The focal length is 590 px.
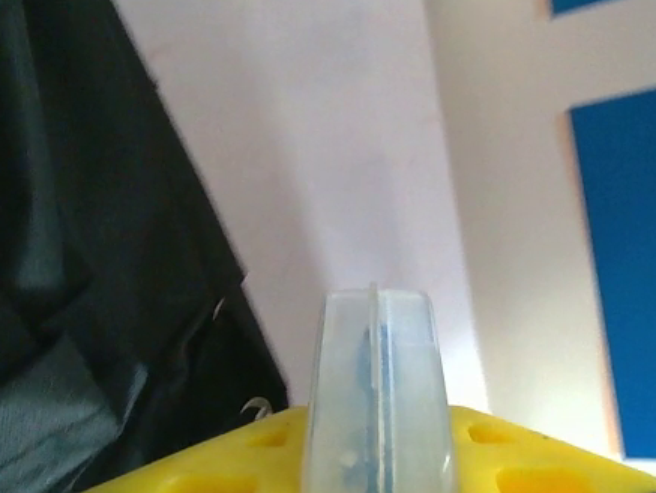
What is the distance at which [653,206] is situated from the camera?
2.085 ft

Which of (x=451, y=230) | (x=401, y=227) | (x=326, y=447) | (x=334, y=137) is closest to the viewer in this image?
(x=326, y=447)

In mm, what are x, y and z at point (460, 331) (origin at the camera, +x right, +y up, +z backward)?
(141, -90, -624)

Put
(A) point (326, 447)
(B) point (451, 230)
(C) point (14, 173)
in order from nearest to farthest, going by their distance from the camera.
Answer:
(A) point (326, 447) → (C) point (14, 173) → (B) point (451, 230)

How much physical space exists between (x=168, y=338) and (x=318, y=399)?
6.49 inches

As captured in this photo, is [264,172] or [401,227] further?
[401,227]

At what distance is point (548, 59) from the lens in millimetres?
683

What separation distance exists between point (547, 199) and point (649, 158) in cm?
12.1

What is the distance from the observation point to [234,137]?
0.359 metres

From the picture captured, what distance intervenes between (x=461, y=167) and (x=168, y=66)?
1.633 feet

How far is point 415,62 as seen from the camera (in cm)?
62.2

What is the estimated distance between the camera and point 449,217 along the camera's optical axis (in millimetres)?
644

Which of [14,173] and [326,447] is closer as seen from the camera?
[326,447]

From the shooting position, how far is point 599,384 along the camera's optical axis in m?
0.680

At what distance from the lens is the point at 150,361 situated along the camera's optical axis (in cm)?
22.0

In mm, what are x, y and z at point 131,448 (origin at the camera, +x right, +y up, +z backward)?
(-66, -68, -208)

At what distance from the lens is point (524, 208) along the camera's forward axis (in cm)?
71.0

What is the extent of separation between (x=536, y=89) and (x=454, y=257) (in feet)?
0.784

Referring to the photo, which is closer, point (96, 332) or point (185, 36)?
point (96, 332)

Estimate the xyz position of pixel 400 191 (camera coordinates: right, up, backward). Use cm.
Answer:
(6.8, 5.1, -54.8)

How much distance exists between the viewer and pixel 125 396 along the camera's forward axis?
0.609 feet

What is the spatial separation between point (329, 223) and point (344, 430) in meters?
0.370

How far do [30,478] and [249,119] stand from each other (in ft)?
0.843
